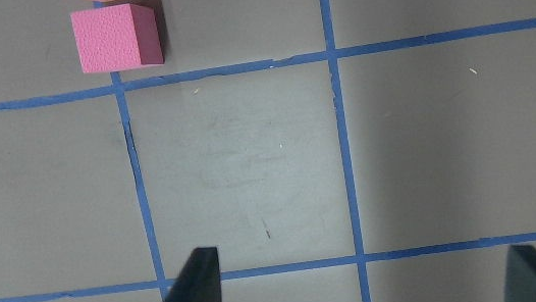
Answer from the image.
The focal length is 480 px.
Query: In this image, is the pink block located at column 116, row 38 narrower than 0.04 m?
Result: no
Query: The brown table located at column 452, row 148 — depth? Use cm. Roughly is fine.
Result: 53 cm
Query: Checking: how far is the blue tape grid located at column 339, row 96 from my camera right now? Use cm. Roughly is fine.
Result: 52 cm
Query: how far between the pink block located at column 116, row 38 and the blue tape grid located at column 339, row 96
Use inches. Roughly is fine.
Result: 9 in
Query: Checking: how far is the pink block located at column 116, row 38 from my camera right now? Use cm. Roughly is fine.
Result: 46 cm
